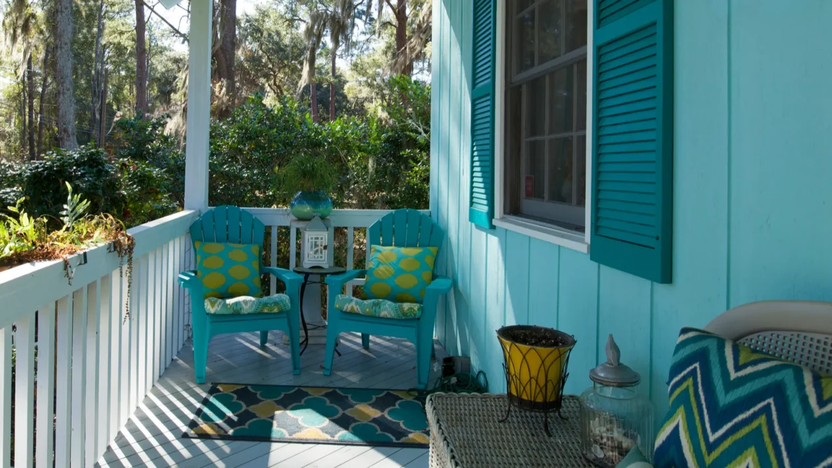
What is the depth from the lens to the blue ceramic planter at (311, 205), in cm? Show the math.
Edge pixels: (289, 206), (332, 206)
Real size across the view ≈ 28.1 cm
Size in the image = 332 − 289 = 43 px
Focal length ≈ 630 px
Distance = focal length × real size / size in the image = 630 × 28.1 / 43 = 411.7 cm
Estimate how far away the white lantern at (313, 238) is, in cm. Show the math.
Edge pixels: (316, 215), (315, 267)
Real size across the view ≈ 32.3 cm
Size in the image = √((316 − 315)² + (267 − 215)²) = 52 px
Distance = focal length × real size / size in the image = 630 × 32.3 / 52 = 391.3 cm
